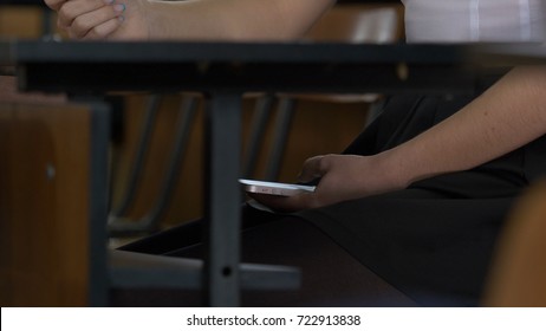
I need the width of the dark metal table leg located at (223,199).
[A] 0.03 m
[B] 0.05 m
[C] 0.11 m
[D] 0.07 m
B
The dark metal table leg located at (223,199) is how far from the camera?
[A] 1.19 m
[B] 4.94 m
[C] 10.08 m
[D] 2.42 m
D
